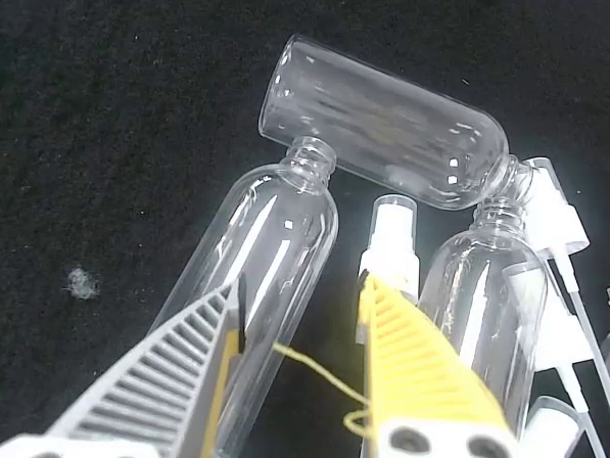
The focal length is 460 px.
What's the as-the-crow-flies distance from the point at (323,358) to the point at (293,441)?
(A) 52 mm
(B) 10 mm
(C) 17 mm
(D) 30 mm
(D)
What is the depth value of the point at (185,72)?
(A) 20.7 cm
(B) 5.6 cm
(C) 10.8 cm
(A)
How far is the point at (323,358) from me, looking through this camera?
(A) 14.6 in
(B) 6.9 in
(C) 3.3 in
(B)
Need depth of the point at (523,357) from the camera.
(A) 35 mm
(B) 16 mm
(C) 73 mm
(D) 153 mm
(D)
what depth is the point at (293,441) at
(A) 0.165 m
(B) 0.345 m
(A)
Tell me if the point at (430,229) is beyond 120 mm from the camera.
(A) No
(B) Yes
(B)
